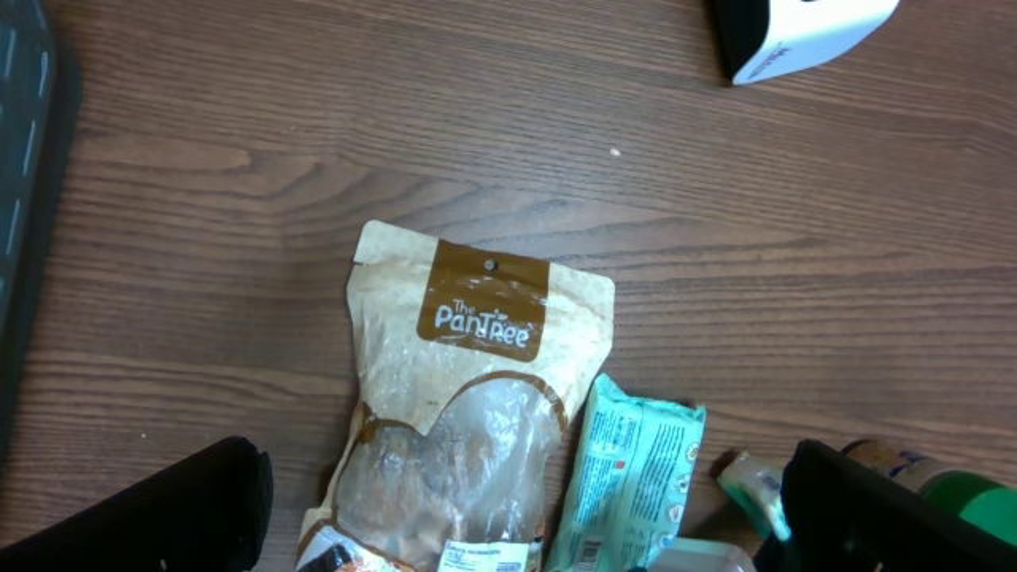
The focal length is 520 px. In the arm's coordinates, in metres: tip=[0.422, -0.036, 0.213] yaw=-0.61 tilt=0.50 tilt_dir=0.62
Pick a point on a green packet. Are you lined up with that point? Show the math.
Green packet: pixel (641, 437)
Where the gripper would land: (444, 352)
Offset right in the picture ~ 0.117 m
Offset up in the picture ~ -0.052 m
Picture right, in the arm's axes = (cos(yaw), sin(yaw)) = (cos(-0.61), sin(-0.61)) = (0.820, -0.573)
Picture up, in the arm's axes = (-sin(yaw), cos(yaw)) = (0.573, 0.820)
Move = offset right * picture right + offset up * picture up = 0.117 * (0.820, -0.573) + (-0.052) * (0.573, 0.820) = (0.066, -0.110) m
Target = tip + move = (0.422, -0.036) + (0.066, -0.110) = (0.488, -0.146) m
Distance to move = sqrt(0.066**2 + (-0.110)**2) = 0.128 m
Lined up (within 0.02 m)? 0.128 >= 0.02, so no
